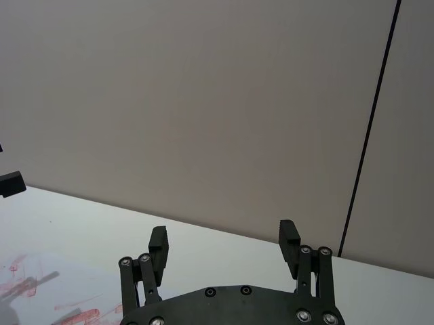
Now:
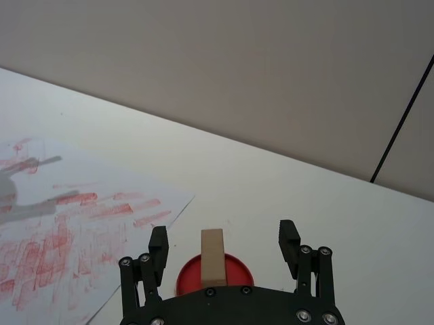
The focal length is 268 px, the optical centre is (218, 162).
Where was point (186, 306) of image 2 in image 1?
on the gripper
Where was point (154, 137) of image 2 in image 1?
[143, 237]
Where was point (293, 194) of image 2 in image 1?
[275, 281]
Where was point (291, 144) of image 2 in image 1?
[266, 229]
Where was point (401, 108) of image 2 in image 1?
[349, 194]
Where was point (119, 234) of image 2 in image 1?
out of view
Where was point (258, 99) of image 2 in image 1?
[233, 194]
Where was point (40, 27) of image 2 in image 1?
[30, 142]
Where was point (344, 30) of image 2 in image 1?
[294, 139]
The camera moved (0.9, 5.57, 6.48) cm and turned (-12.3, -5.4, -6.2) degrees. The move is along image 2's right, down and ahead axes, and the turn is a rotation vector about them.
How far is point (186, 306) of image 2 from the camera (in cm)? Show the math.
Same point in image 1: it moves with the camera, so can't triangulate
Estimated depth ≈ 10.2 cm
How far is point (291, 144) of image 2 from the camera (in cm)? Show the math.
Same point in image 1: (266, 229)
Lens distortion: small
Without the rotation = (266, 229) rotated by (12.3, 5.4, 6.2) degrees = (286, 177)
Parallax in y = 177 - 144 = 33 px
Pixels from centre = 177 - 162 = 15 px
Depth = (focal length × move down - pixels from centre × move ahead) / parallax = (268 × 5.57 - 15 × 6.48) / 33 = (1492.76 - 97.2) / 33 = 1395.56 / 33 = 42.3 cm
